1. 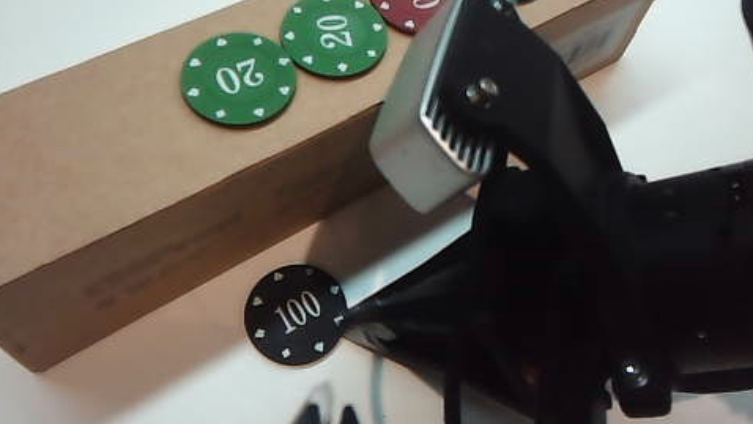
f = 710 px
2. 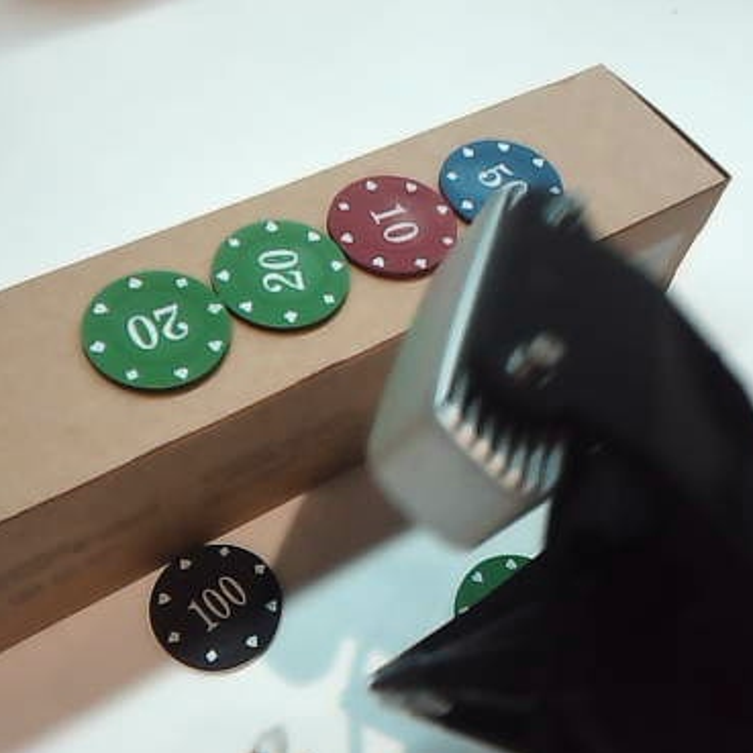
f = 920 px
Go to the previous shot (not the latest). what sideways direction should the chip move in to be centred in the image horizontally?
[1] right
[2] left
1

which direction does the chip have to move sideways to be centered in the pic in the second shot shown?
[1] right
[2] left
1

